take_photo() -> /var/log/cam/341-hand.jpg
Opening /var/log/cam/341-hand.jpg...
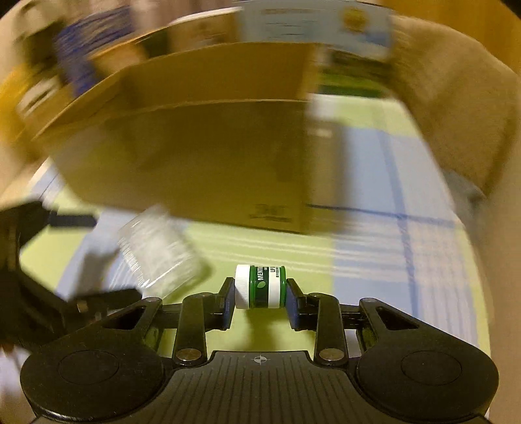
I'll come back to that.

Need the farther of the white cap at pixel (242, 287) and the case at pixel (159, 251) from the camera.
The case.
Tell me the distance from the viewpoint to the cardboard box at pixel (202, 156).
17.0 cm.
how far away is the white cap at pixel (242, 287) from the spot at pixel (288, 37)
41.7 cm.
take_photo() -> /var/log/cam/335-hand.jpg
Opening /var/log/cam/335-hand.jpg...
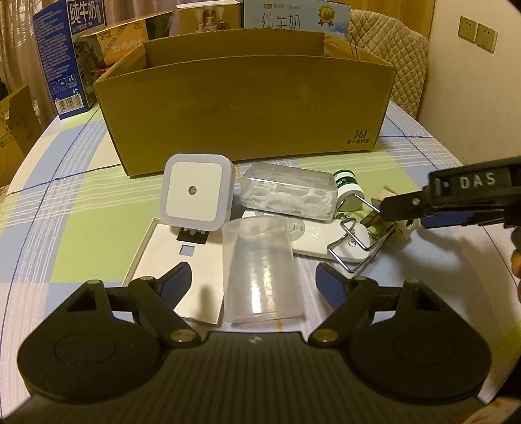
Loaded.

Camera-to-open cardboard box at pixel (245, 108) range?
23.5 cm.
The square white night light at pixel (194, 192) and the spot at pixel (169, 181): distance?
2.8 cm.
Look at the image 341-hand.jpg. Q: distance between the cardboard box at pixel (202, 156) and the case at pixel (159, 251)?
8.9 cm.
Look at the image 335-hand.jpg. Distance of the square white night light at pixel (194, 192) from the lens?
20.2 cm.
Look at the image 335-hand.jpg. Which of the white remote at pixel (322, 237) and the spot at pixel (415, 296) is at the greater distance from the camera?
The white remote at pixel (322, 237).
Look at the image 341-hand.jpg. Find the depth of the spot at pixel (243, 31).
32.6 cm.
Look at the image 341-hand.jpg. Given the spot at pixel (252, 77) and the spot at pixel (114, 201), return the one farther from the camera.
The spot at pixel (252, 77).
